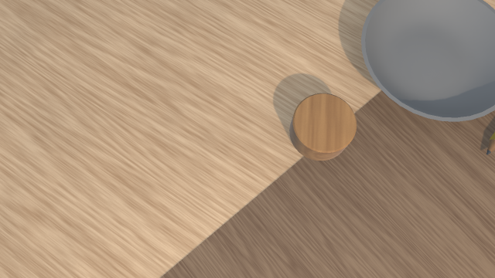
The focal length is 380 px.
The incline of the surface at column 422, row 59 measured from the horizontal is 0°.
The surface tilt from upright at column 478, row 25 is 48°.
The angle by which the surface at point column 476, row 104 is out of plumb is 45°.
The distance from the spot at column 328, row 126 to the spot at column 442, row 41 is 130mm.
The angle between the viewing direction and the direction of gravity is 18°.
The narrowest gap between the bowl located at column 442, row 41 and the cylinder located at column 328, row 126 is 26mm.
